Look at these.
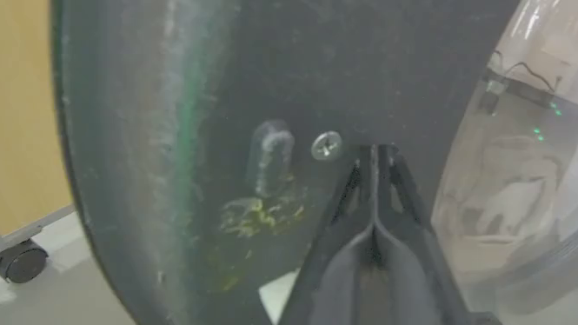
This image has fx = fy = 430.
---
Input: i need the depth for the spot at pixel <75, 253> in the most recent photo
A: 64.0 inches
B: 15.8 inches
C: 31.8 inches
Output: C
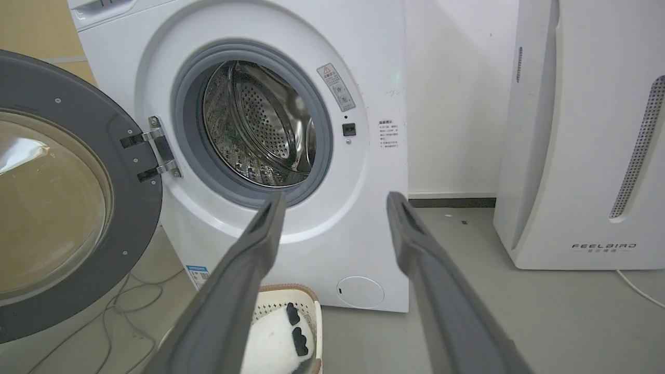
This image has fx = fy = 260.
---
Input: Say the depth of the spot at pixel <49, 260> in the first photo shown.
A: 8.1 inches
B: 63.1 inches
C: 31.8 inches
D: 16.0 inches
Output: C
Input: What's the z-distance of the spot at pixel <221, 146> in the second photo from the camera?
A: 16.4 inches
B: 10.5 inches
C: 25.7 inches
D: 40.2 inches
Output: C
